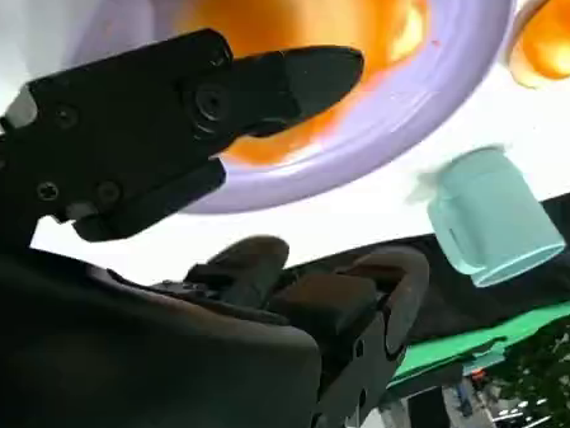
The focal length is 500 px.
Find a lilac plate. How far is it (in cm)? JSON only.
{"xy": [457, 23], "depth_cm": 23.6}
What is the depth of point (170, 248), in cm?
36.2
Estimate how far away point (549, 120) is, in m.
0.406
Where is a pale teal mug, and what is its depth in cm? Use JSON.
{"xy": [495, 221], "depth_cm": 38.2}
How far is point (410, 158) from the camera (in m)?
0.375
